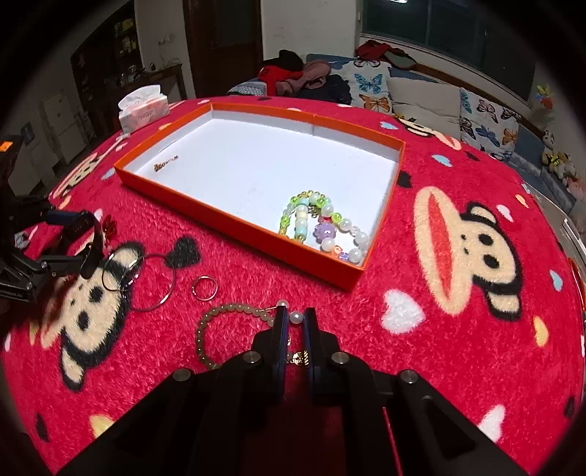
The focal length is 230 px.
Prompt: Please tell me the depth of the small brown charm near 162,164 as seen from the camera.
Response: Looks like 23.4 cm.

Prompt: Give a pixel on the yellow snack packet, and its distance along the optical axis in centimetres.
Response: I can't answer that: there isn't a yellow snack packet in the photo.

